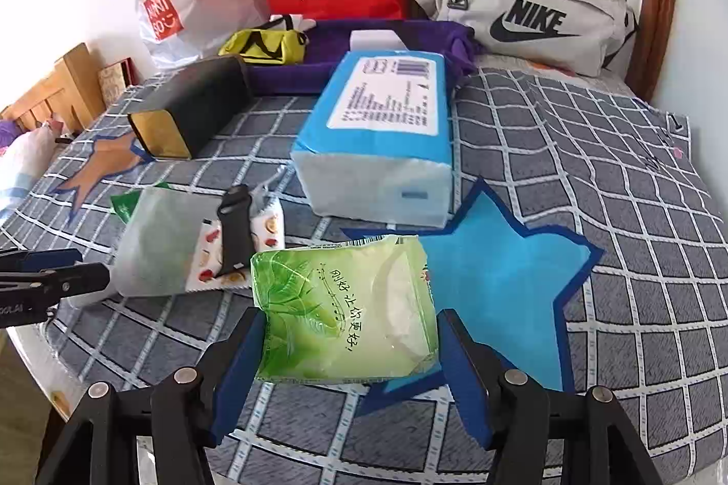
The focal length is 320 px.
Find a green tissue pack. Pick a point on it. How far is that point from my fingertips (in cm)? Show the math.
Where the fingertips would meet: pixel (353, 319), depth ≈ 12.9 cm
Green tissue pack: pixel (345, 309), depth ≈ 11.5 cm
Ahead = object depth - fingertip depth = 11.5 - 12.9 = -1.4 cm
Right of the fingertips ≈ -0.3 cm
Down from the fingertips ≈ -0.8 cm
Total distance = sqrt(ahead^2 + right^2 + down^2) = sqrt((-1.4)^2 + (-0.3)^2 + (-0.8)^2) = 1.6 cm
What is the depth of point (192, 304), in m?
0.178
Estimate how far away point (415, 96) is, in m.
0.191
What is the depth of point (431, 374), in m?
0.133
